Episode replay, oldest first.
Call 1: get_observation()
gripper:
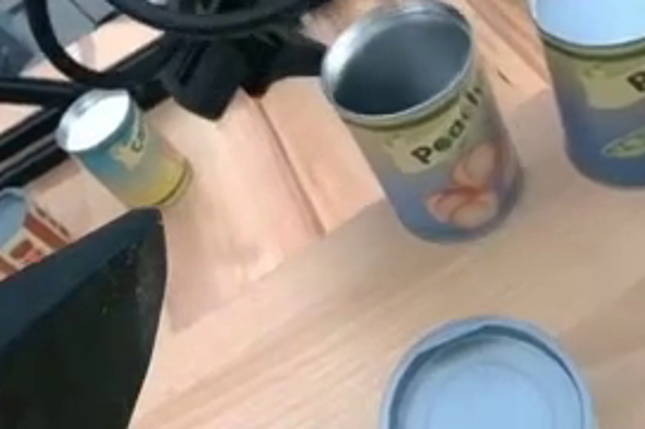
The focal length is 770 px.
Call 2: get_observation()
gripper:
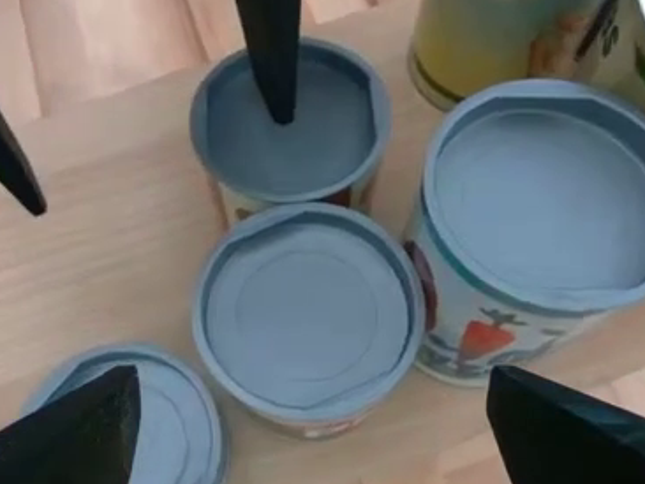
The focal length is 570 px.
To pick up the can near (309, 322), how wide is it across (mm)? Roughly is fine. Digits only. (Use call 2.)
63
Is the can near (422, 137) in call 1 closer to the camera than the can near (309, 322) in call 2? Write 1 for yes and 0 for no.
0
